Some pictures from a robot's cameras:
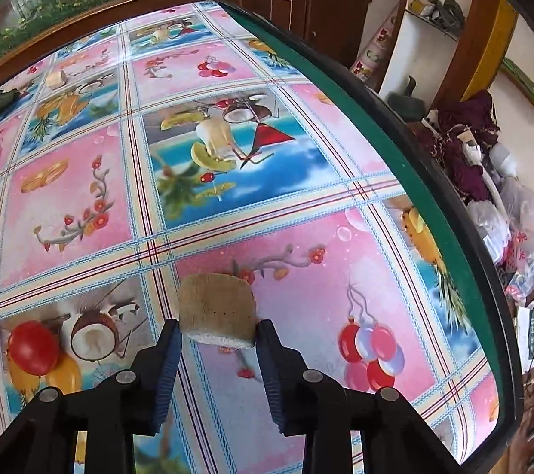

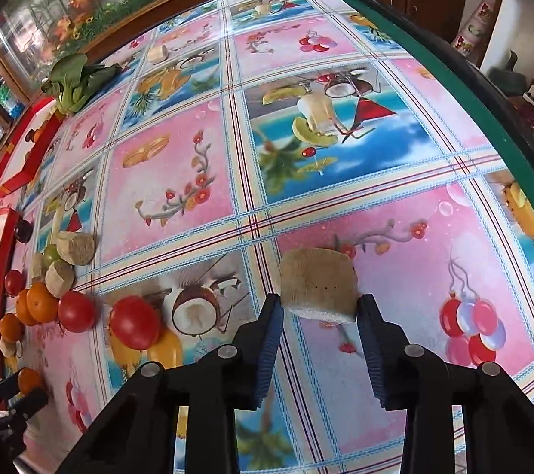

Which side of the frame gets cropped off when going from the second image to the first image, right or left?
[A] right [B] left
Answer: [B] left
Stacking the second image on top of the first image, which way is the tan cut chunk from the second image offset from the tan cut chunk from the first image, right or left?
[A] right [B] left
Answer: [A] right
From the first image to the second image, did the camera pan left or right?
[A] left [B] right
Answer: [A] left
